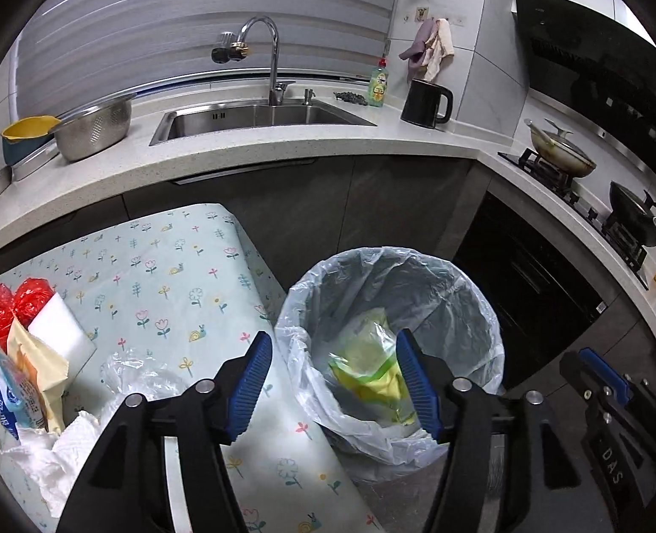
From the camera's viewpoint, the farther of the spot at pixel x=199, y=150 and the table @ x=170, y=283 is the spot at pixel x=199, y=150.
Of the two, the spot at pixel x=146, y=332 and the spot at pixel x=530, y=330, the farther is the spot at pixel x=530, y=330.
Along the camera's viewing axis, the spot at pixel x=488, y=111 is 80.7 cm out.
